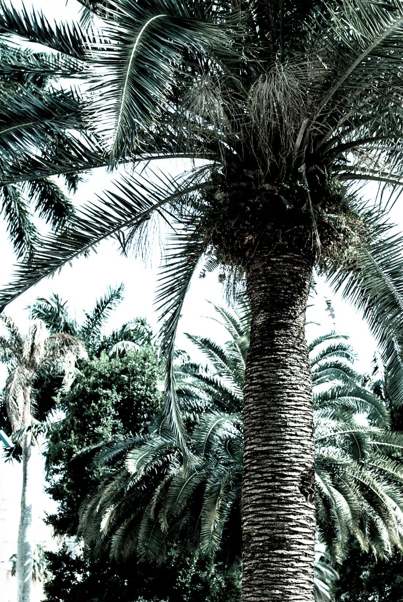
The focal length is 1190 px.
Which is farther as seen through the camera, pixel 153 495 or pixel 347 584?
pixel 347 584

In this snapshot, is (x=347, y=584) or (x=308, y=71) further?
(x=347, y=584)

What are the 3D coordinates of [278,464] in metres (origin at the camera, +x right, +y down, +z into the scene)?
(0.71, 1.50, 10.86)

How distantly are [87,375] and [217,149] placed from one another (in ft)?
69.8

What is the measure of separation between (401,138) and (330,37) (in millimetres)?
1431

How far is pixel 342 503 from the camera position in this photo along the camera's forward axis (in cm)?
2348

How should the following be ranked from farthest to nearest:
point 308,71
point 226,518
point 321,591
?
point 321,591
point 226,518
point 308,71

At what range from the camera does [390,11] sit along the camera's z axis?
10150 millimetres

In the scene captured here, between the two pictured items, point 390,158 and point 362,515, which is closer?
point 390,158

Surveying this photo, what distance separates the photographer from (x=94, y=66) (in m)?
9.56

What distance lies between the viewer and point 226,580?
29339 millimetres

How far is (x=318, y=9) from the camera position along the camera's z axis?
11.1 metres

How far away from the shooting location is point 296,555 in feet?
35.1

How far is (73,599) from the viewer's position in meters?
30.1

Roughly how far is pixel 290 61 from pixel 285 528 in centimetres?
420

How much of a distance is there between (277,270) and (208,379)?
13.9 metres

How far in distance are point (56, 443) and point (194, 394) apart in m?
8.09

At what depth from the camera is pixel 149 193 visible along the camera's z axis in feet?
40.3

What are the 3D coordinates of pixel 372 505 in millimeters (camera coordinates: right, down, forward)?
(3523, 4196, 24160)

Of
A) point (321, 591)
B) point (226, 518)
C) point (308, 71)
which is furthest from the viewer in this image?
point (321, 591)

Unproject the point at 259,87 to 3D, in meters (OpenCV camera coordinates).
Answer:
(0.49, -1.80, 10.22)

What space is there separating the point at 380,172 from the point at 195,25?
3055 mm

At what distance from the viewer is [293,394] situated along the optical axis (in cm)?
1106
